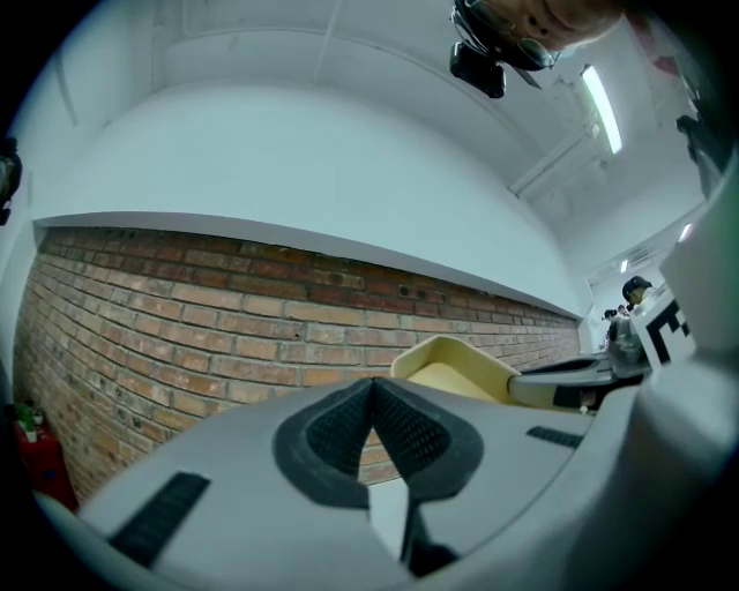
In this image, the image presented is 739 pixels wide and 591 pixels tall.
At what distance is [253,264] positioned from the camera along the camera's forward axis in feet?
1.47

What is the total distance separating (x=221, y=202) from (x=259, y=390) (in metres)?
0.48

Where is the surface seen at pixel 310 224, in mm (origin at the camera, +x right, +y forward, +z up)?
(-146, 396, 172)

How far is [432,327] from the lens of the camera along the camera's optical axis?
0.60m

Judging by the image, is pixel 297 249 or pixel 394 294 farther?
pixel 394 294

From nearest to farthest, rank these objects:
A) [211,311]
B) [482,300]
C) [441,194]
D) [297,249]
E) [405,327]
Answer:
[211,311], [297,249], [405,327], [441,194], [482,300]

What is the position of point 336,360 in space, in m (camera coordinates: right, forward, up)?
(-0.090, 0.449, -0.178)

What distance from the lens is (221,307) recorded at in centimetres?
38.1

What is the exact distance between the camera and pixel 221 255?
0.42 metres

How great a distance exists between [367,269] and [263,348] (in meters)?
0.39

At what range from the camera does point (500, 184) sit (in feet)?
4.31

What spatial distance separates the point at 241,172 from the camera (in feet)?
1.21

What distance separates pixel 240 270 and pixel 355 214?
364 millimetres

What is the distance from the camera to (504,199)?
1139 mm

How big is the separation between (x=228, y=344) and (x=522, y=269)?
133.0cm

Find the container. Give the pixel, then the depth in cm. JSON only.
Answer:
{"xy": [456, 367], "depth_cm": 18.9}

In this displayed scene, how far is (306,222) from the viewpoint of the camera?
39.4 cm

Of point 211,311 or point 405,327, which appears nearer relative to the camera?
point 211,311
